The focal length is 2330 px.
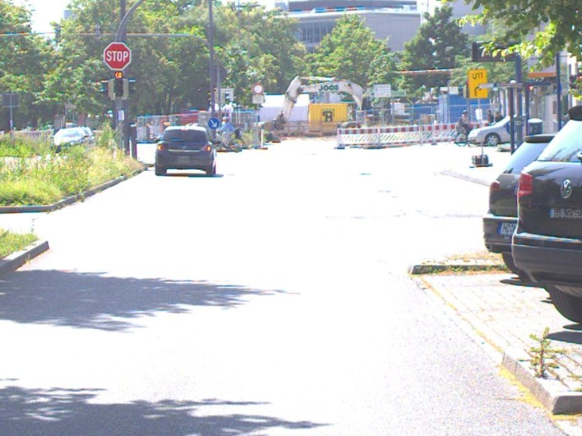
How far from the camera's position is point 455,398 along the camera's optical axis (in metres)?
13.0

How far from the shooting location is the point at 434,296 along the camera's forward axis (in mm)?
20275

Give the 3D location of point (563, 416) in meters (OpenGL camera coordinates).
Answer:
(1.41, -1.02, -12.09)

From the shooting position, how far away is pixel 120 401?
42.4ft

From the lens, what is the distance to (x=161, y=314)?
61.5 ft

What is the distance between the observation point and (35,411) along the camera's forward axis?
40.9 ft

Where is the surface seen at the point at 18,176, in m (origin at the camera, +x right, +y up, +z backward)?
(-4.99, 0.76, -42.50)

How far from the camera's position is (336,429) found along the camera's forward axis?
1170cm

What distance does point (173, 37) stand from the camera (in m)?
75.9

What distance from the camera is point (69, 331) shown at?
17.1 m

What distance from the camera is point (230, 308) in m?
19.3
